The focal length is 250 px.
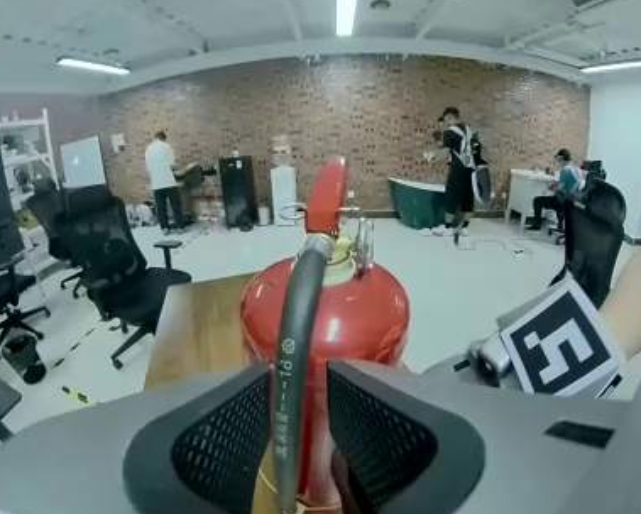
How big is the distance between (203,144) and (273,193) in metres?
1.409

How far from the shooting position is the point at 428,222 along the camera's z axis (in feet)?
11.106

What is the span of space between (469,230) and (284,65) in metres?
3.617

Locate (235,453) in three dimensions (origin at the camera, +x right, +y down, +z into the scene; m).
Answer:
(-0.029, 0.073, 0.080)

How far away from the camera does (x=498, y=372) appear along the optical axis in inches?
6.14

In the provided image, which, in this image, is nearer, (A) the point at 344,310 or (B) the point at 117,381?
(A) the point at 344,310

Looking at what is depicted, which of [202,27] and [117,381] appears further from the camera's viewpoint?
[202,27]

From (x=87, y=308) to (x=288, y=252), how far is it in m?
2.098

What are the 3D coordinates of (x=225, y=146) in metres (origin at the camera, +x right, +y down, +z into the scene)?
(-1.451, -1.697, 3.526)

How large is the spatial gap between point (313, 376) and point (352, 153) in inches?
151.74

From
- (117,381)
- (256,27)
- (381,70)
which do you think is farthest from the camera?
(381,70)

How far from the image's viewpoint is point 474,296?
2.040 m

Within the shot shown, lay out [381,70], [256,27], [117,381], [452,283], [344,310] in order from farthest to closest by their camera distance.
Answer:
[381,70] > [256,27] > [452,283] > [117,381] > [344,310]

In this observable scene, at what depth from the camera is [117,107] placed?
3.172 metres

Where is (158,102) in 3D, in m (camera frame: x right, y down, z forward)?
(-2.619, -2.475, 3.198)

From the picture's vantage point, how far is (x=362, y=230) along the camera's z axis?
0.161 metres

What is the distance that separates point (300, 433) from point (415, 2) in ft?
12.493

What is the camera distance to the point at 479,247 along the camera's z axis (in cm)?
294.4

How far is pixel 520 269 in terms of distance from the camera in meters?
2.402

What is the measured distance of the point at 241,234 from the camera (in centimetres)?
346.2

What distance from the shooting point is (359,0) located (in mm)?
2107

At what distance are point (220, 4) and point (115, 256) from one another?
2.944 metres
